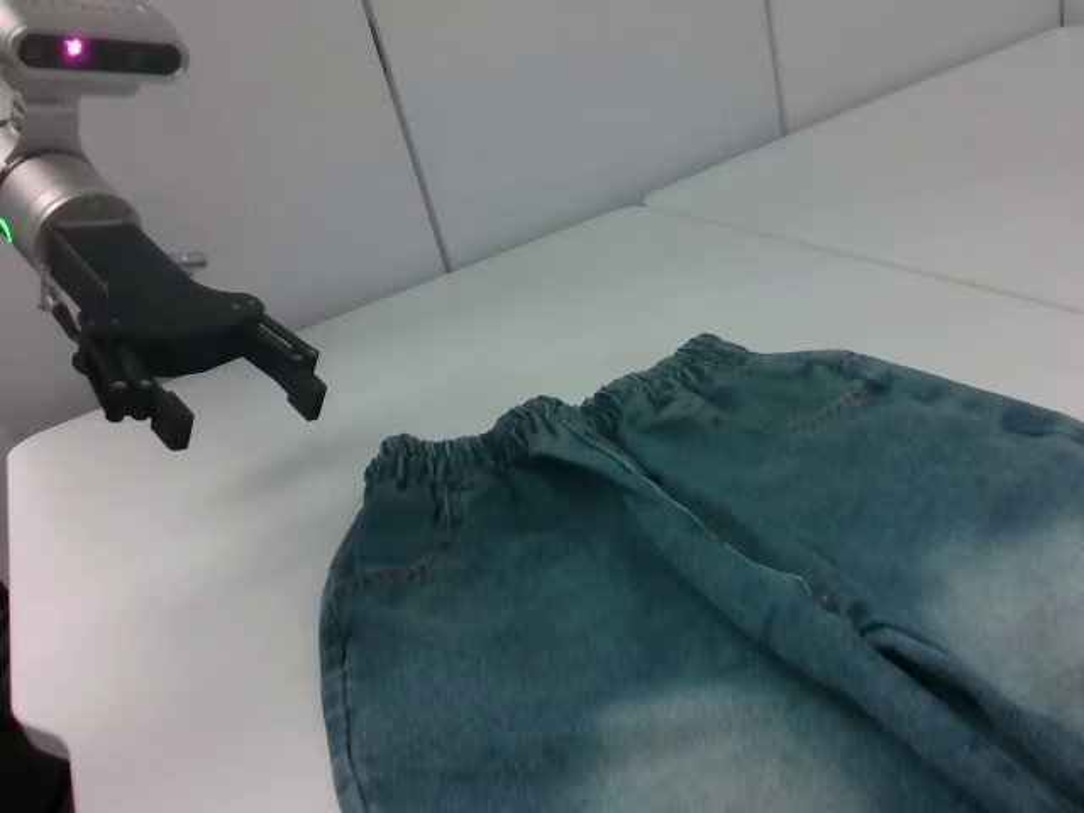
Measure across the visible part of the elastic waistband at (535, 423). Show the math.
Real span ≈ 24.7 cm
Endpoints: (366, 480), (750, 353)
Span in the image = √((750 − 366)² + (480 − 353)²) = 404 px
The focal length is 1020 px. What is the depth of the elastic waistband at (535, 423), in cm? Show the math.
Distance from the camera = focal length × real span ÷ span in the image = 1020 × 24.7 ÷ 404 = 62.4 cm
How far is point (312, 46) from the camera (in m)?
0.865
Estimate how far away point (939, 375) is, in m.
0.564
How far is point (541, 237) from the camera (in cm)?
99.5
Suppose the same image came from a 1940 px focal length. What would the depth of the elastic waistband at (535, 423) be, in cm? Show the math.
Distance from the camera = focal length × real span ÷ span in the image = 1940 × 24.7 ÷ 404 = 118.6 cm
